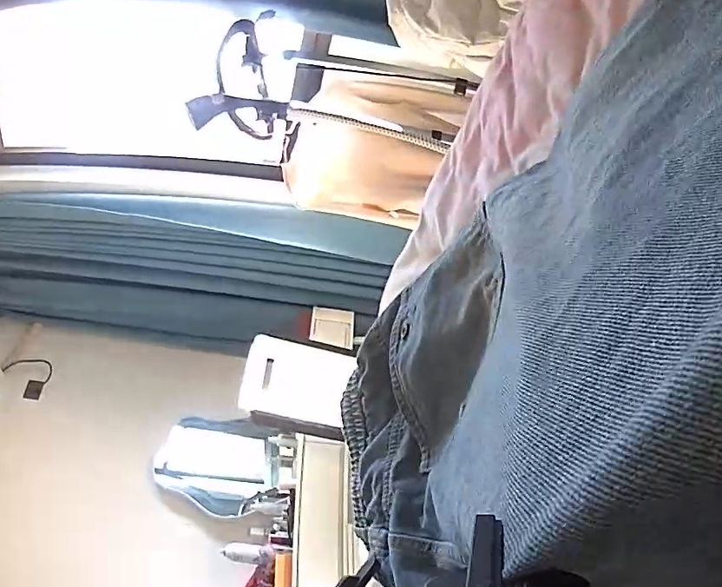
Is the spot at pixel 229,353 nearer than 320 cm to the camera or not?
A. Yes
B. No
A
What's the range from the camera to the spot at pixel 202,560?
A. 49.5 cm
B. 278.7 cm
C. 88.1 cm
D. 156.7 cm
D
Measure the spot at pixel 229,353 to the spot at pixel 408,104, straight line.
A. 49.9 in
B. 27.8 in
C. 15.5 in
A
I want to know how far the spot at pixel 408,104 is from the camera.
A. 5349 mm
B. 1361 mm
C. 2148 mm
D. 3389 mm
B
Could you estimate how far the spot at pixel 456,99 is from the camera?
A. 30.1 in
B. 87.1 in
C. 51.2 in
C
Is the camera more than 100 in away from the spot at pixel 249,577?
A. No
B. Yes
A
